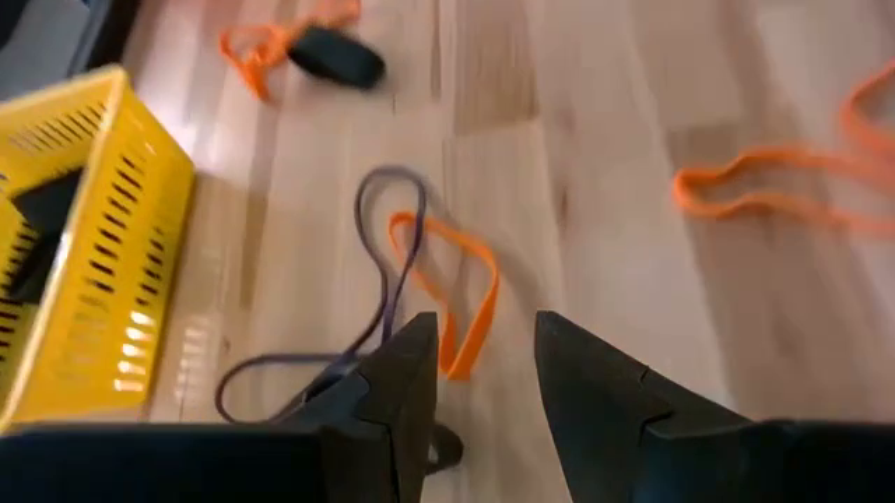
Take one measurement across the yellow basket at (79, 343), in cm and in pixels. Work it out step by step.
Real size ≈ 14.7 cm
Edge pixels: (96, 71), (96, 412)
Size in the image = 412 − 71 = 341 px
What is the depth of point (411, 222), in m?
0.190
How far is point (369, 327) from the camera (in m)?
0.178
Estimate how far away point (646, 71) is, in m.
0.184
